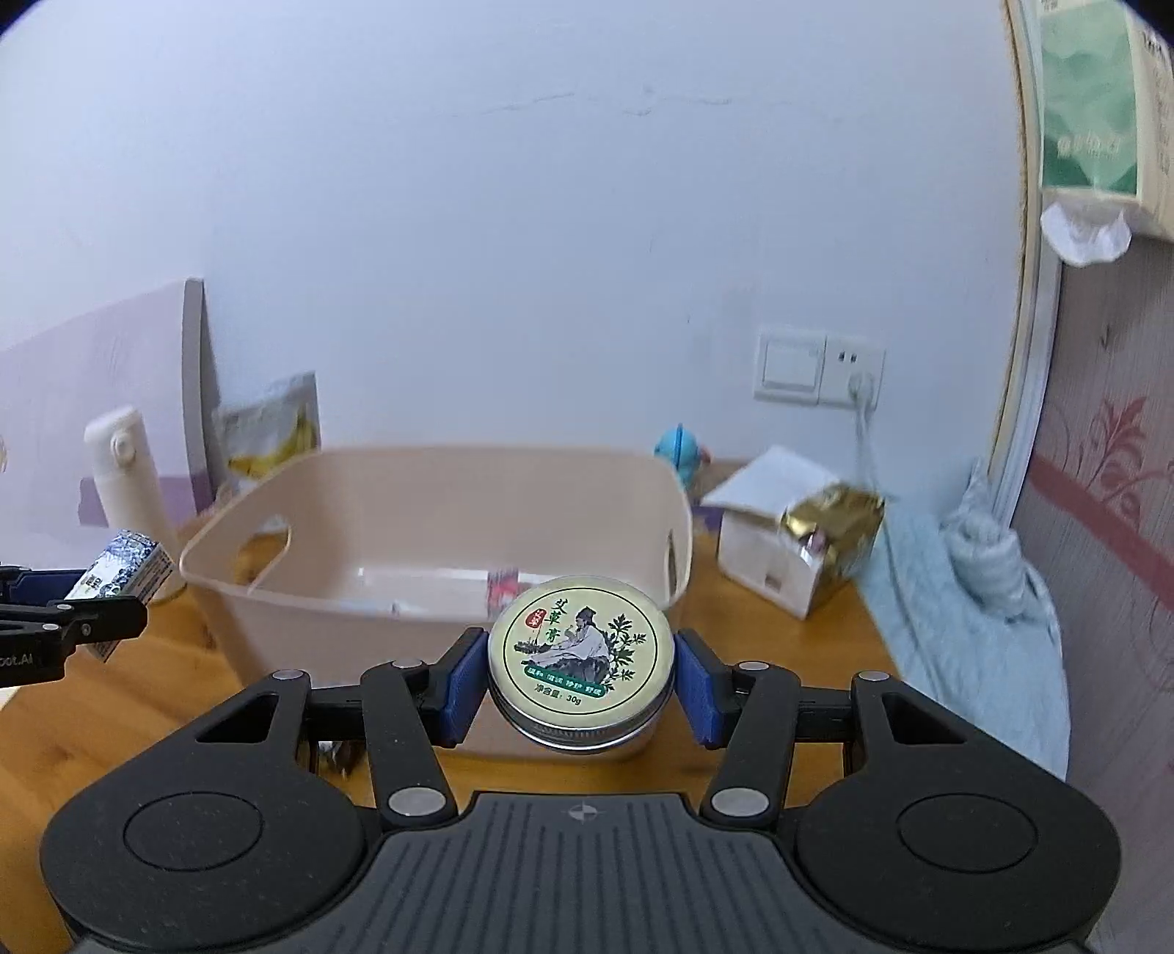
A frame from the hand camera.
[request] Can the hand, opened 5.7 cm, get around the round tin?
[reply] yes
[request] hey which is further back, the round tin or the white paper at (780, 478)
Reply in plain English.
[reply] From the camera's viewpoint, the farther of the round tin and the white paper at (780, 478) is the white paper.
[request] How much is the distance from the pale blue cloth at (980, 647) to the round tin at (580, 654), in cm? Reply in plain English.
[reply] Measured point to point, the pale blue cloth at (980, 647) and the round tin at (580, 654) are 48.5 cm apart.
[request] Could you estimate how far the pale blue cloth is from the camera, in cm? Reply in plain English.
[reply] The pale blue cloth sits 41.1 cm from the camera.
